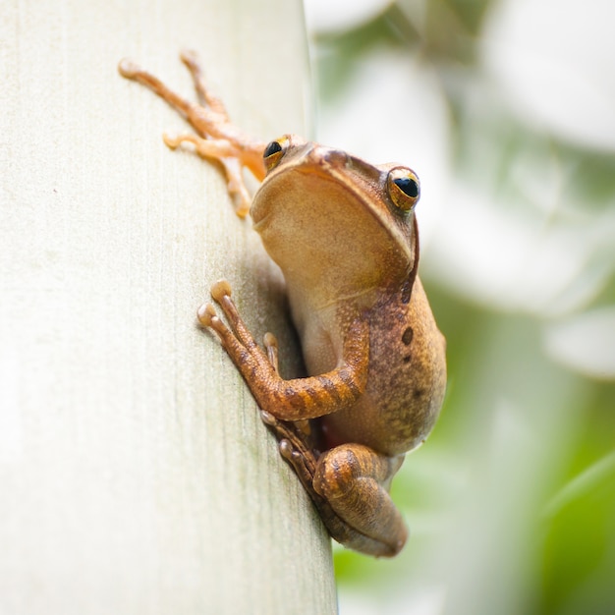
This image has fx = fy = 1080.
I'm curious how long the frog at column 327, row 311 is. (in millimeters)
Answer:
Approximately 58 mm.
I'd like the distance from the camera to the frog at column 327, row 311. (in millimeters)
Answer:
Approximately 120 mm.
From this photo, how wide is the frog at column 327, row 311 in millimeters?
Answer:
Approximately 22 mm.
